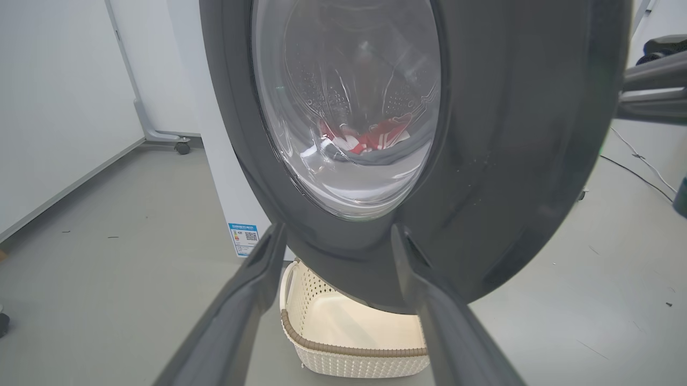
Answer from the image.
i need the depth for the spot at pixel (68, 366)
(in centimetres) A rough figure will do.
45 cm
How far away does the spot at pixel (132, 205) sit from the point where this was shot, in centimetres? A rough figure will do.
86 cm
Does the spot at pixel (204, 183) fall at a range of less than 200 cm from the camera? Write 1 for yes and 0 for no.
1
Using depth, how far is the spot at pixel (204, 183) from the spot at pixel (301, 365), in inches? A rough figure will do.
31 in
